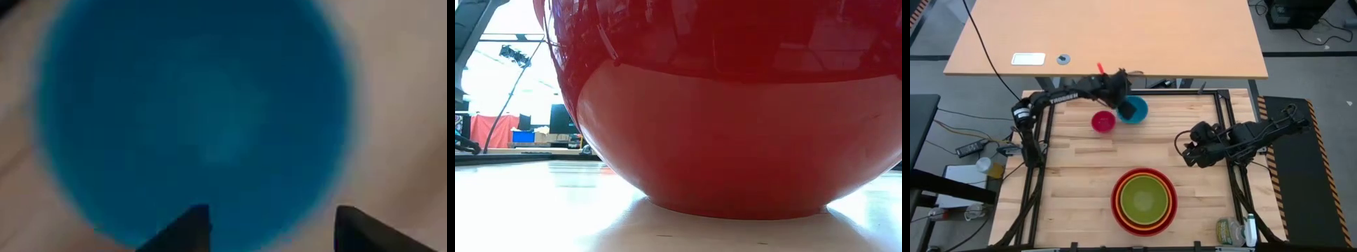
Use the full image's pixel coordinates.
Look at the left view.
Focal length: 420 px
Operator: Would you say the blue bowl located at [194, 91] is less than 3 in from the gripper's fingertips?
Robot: No.
